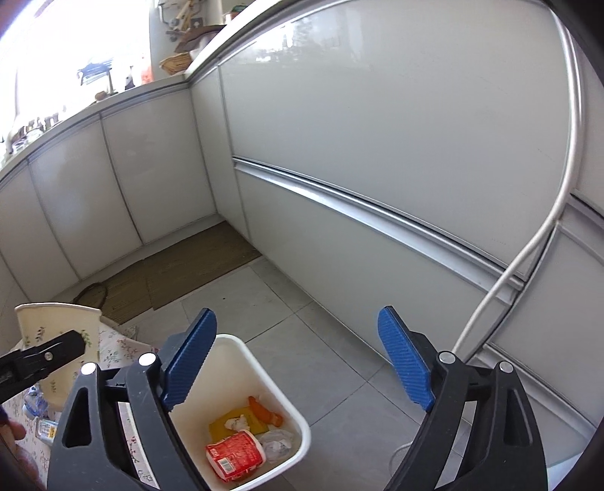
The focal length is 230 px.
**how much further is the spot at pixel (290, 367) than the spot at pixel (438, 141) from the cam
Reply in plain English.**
How much farther the spot at pixel (290, 367) is than the spot at pixel (438, 141) from the camera: 346 millimeters.

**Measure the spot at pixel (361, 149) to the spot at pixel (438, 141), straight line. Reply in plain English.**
distance from the spot at pixel (361, 149) to the spot at pixel (438, 141) is roughly 109 millimeters

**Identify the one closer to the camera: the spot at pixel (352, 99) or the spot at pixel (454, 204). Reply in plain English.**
Of the spot at pixel (352, 99) and the spot at pixel (454, 204), the one in front from the camera's view is the spot at pixel (454, 204).

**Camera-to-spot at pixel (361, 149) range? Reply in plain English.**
The spot at pixel (361, 149) lies at roughly 272 millimeters from the camera.

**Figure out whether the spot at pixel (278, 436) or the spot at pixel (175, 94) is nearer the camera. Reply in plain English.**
The spot at pixel (175, 94) and the spot at pixel (278, 436) differ in depth, and the closer of them is the spot at pixel (278, 436).

